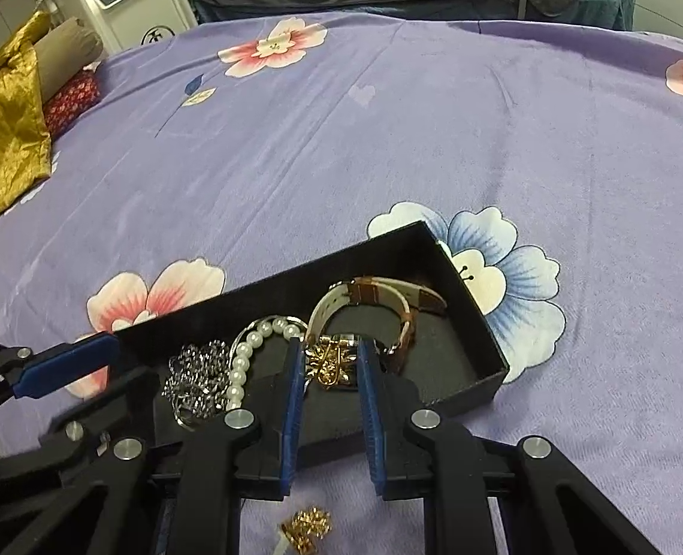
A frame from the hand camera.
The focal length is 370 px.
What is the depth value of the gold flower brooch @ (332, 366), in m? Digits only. 0.191
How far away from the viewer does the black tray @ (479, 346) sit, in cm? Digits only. 16.8
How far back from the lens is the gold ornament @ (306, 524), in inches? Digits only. 5.9
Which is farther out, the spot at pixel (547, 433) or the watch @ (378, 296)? watch @ (378, 296)
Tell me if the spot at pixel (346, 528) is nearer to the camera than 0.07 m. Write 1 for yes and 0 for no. 0
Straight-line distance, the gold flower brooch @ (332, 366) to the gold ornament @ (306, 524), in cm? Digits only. 8.5
